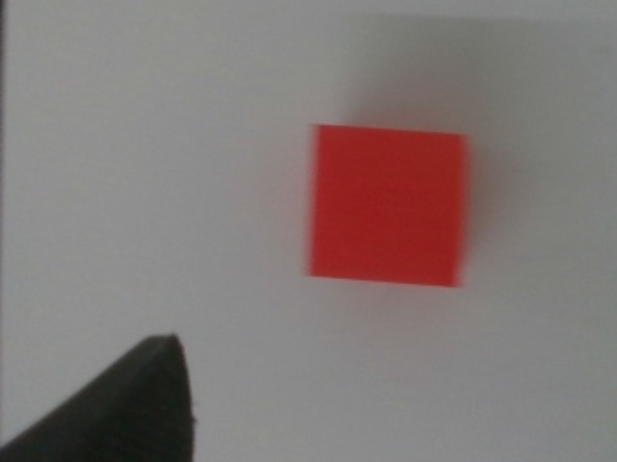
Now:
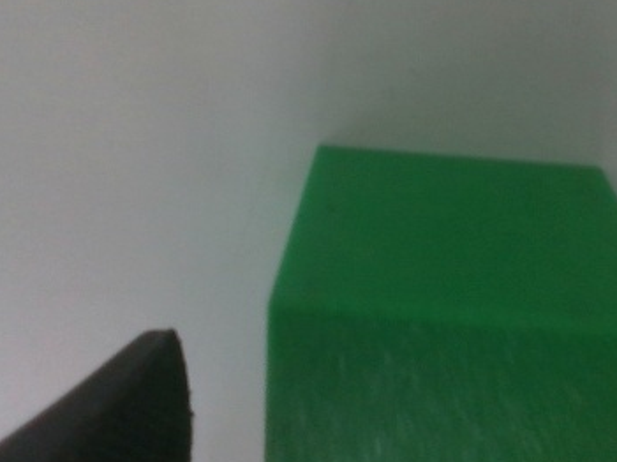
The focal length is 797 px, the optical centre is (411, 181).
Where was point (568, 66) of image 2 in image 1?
out of view
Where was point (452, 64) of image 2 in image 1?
out of view
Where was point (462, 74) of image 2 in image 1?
out of view
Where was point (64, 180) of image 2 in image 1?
out of view
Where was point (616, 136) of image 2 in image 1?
out of view
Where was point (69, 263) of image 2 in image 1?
out of view
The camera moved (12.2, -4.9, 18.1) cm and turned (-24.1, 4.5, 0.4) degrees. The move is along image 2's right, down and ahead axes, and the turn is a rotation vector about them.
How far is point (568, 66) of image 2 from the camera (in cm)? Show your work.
Match in image 1: out of view, so can't triangulate
Estimated depth ≈ 13.0 cm
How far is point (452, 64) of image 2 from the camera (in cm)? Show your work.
Match in image 1: out of view, so can't triangulate
Estimated depth ≈ 13.0 cm
